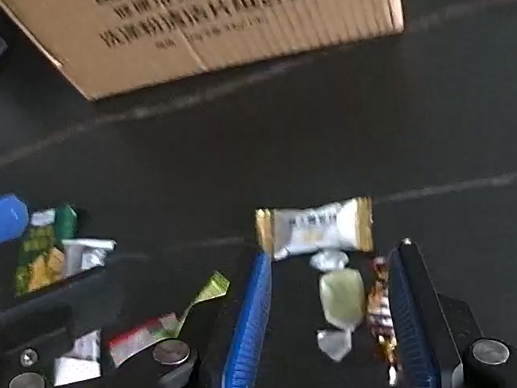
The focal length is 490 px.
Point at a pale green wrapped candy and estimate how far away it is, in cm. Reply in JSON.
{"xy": [342, 292], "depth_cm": 21.1}
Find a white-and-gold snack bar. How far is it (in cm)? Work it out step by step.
Pixel: (315, 229)
Endpoints: (256, 235), (371, 223)
Span in pixels = √((371 - 256)² + (235 - 223)²) = 116 px
Real span ≈ 5.9 cm
Distance from the camera = focal length · real span / span in pixels = 490 · 5.9 / 116 = 24.9 cm
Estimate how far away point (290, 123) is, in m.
0.281
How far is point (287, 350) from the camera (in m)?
0.210
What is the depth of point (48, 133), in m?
0.333
